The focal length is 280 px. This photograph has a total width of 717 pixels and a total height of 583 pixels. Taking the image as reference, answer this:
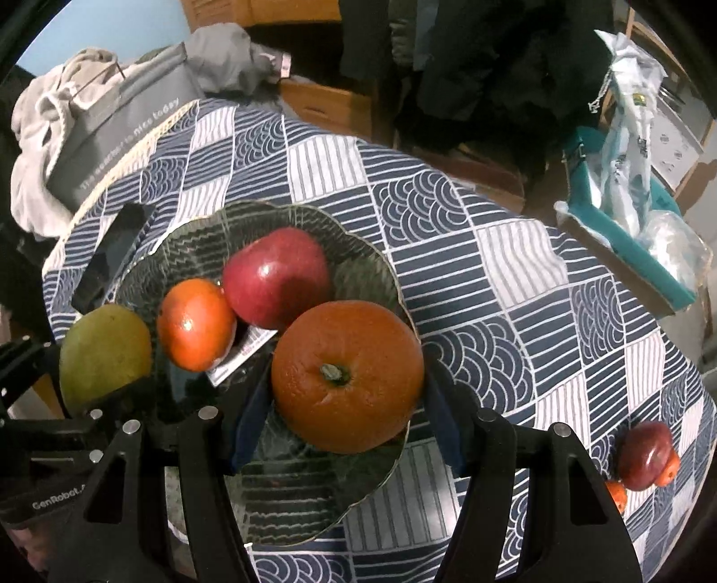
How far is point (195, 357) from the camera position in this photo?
15.8 cm

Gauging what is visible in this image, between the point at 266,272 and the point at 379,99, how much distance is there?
630mm

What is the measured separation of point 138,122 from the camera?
0.994 feet

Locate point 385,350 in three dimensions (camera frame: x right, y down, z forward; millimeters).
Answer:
(13, 21, 94)

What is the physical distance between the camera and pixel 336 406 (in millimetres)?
85

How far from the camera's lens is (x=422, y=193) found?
0.750 feet

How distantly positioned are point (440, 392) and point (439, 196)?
0.19 meters

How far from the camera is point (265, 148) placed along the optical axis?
27.5 cm

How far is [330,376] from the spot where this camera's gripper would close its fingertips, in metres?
0.04

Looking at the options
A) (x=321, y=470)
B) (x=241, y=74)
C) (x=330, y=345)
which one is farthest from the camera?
(x=241, y=74)

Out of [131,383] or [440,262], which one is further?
[440,262]

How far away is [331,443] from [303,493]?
110 mm

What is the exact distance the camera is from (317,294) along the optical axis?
0.566 ft

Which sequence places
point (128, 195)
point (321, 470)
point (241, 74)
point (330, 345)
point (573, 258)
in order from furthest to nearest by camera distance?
point (241, 74)
point (128, 195)
point (573, 258)
point (321, 470)
point (330, 345)

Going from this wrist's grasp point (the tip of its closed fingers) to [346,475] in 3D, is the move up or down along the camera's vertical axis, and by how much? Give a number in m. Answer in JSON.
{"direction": "down", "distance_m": 0.085}

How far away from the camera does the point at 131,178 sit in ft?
0.94

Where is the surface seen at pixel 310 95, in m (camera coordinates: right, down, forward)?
(-0.102, -0.556, 0.647)

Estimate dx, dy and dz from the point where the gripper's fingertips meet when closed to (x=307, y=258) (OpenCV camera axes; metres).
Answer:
(-0.025, -0.056, 0.038)

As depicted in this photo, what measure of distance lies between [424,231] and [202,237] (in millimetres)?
207

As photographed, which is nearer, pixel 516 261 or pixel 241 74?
pixel 516 261

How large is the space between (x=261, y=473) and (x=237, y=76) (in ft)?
2.50

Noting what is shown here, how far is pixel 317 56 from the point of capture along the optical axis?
60.8 centimetres

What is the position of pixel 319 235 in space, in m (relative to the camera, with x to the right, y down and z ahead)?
(-0.019, -0.039, 0.195)

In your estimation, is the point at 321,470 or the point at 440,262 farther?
the point at 440,262

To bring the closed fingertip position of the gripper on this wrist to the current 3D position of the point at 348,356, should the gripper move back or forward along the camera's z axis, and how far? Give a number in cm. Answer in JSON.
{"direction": "back", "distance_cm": 3.8}

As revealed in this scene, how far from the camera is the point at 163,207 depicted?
0.27 metres

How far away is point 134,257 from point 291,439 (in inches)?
10.25
